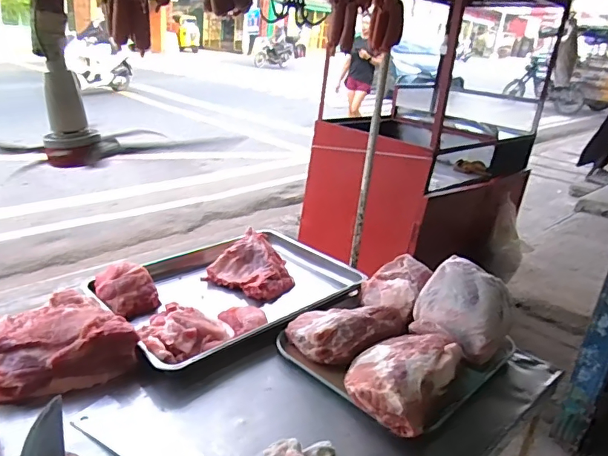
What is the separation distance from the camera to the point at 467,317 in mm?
931

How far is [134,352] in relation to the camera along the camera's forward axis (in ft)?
2.697

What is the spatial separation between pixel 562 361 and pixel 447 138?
1081 millimetres

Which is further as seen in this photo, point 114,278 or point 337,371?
point 114,278

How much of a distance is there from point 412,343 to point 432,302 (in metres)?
0.151

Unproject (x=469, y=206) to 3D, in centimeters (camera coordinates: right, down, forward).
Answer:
(72.4, -9.4, 214.3)

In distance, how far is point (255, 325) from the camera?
3.183 feet

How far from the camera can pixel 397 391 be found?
74.4cm

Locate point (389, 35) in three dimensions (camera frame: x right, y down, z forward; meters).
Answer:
(0.201, -0.457, 1.143)

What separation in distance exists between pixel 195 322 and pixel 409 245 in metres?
1.183

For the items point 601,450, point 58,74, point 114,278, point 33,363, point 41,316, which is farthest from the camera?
point 601,450

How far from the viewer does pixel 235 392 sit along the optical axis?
835mm

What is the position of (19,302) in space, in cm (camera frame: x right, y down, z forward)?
(-136.2, 35.6, 214.9)

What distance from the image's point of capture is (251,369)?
0.888 meters

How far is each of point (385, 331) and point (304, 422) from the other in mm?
245

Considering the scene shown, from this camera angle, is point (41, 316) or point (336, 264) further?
point (336, 264)

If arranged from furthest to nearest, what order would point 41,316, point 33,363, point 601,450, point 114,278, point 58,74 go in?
point 601,450, point 114,278, point 41,316, point 33,363, point 58,74

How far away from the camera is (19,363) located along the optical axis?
735 mm

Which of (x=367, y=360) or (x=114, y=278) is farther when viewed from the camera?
(x=114, y=278)

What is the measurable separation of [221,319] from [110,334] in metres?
0.241

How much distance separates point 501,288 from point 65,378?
2.784ft

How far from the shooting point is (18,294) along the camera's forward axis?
2.241 m

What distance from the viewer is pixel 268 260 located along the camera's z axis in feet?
3.931
